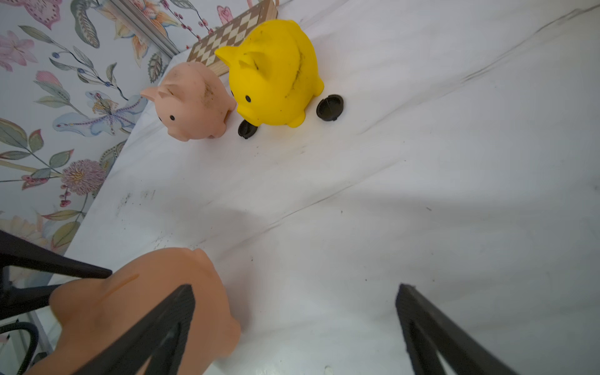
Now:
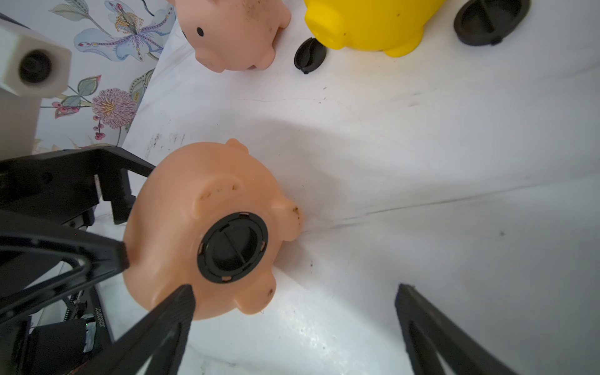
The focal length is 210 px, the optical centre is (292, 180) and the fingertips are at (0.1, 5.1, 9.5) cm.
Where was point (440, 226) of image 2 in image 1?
[318, 215]
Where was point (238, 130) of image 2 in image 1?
[200, 181]
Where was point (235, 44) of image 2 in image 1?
[196, 123]
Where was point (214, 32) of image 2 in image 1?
[182, 117]
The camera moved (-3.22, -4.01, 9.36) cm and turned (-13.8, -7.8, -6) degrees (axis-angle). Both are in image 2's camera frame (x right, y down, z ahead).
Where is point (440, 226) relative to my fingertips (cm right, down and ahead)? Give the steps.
Match in image 1: (318, 215)
Lens distortion: small
Without the rotation = (318, 215) rotated by (13.8, 7.8, 6) degrees = (346, 168)
Parallax in x = 346 - 440 = -94 px
Pixels from centre = 346 - 292 = 54 px
Depth = (focal length * move right - pixels from centre * move ahead) / parallax = (210 * (-3.22) - 54 * 9.36) / (-94) = (-676.2 - 505.44) / (-94) = -1181.64 / (-94) = 12.6 cm
Right of the camera: about 8.9 cm
Down from the camera: about 2.6 cm
Offset = (right, down, depth) - fingertips = (8.9, 2.6, 12.6) - (0.1, 5.1, 9.5) = (8.8, -2.5, 3.1) cm
Is that point where the fingertips would close? no
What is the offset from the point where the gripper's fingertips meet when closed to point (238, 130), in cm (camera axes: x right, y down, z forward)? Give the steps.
Match in image 1: (200, 181)
Lens distortion: small
Without the rotation = (200, 181) rotated by (13.8, 7.8, 6) degrees = (233, 123)
Parallax in y = 123 - 130 = -7 px, too small to triangulate
Depth by eye: about 25.6 cm
Right of the camera: about -6.6 cm
Down from the camera: about -5.6 cm
Offset = (right, down, depth) - fingertips = (-6.6, -5.6, 25.6) - (0.1, 5.1, 9.5) = (-6.7, -10.7, 16.1) cm
Is that point where the fingertips would close? no
